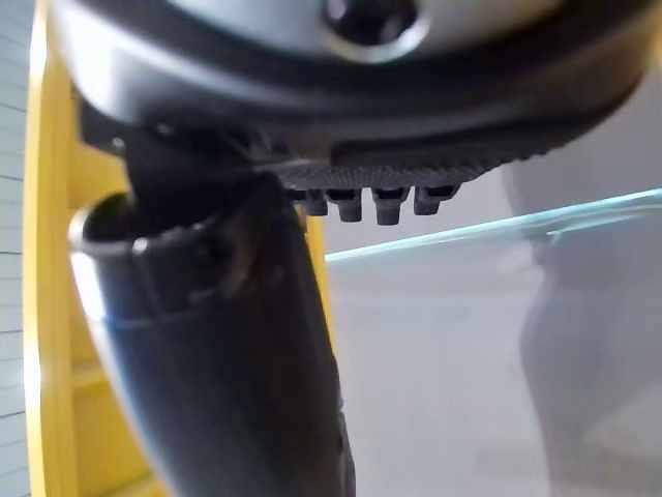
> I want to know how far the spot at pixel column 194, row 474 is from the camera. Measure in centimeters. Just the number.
6.5
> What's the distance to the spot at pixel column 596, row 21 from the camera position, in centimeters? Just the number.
4.5
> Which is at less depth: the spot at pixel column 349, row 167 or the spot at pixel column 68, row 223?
spot at pixel column 349, row 167
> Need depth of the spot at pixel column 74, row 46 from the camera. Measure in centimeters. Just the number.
4.9
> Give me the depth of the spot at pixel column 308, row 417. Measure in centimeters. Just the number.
7.3
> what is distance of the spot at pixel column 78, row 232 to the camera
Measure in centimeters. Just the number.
5.2
